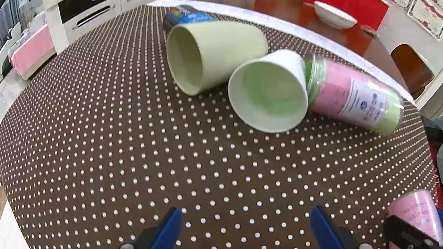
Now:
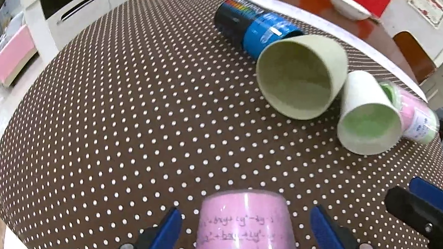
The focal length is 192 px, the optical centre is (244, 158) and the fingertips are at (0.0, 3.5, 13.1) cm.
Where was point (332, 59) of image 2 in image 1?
[225, 39]
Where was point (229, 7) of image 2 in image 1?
[170, 13]
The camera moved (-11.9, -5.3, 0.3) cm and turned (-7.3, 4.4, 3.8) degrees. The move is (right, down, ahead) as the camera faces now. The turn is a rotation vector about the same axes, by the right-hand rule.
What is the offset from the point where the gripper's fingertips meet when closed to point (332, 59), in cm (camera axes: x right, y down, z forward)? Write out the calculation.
Match in image 1: (225, 39)
Lens distortion: too large to triangulate
Estimated depth ≈ 14.1 cm
Right of the camera ≈ 7.8 cm
Down from the camera ≈ -8.8 cm
Offset = (right, down, depth) − fingertips = (7.8, -8.8, 14.1) − (0.0, 3.5, 13.1) = (7.8, -12.3, 1.0) cm
Would the fingertips close on that exact spot? no
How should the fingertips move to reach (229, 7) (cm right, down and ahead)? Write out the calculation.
Match in image 1: (170, 13)
Lens distortion: too large to triangulate
Estimated depth ≈ 18.5 cm
Right of the camera ≈ -1.9 cm
Down from the camera ≈ -19.0 cm
Offset = (right, down, depth) − fingertips = (-1.9, -19.0, 18.5) − (0.0, 3.5, 13.1) = (-1.9, -22.5, 5.4) cm
Would the fingertips close on that exact spot? no
